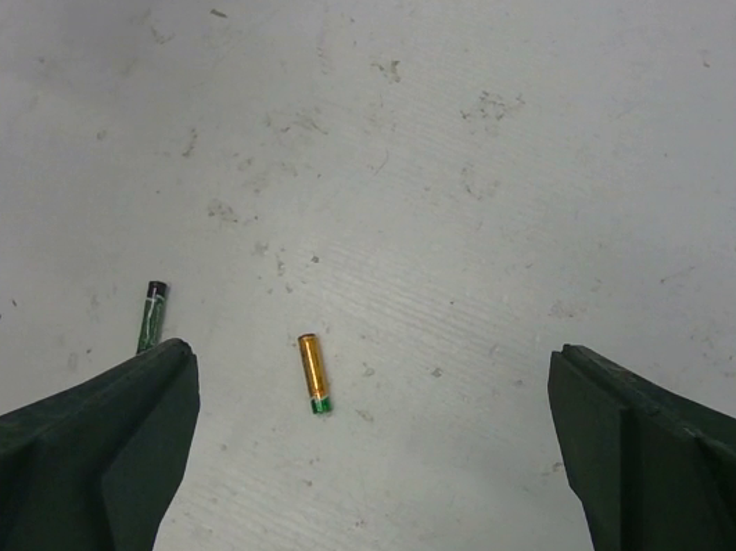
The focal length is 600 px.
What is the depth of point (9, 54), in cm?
40.6
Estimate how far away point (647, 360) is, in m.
0.313
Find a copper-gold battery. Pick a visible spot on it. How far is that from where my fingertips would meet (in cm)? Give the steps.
Where the fingertips would meet: pixel (372, 352), depth ≈ 14.9 cm
Copper-gold battery: pixel (309, 342), depth ≈ 32.9 cm
Ahead = object depth - fingertip depth = 32.9 - 14.9 = 18.0 cm
Right of the fingertips ≈ -3.8 cm
Down from the fingertips ≈ 1.7 cm
Distance = sqrt(ahead^2 + right^2 + down^2) = sqrt(18.0^2 + (-3.8)^2 + 1.7^2) = 18.5 cm
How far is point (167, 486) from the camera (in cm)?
13.0
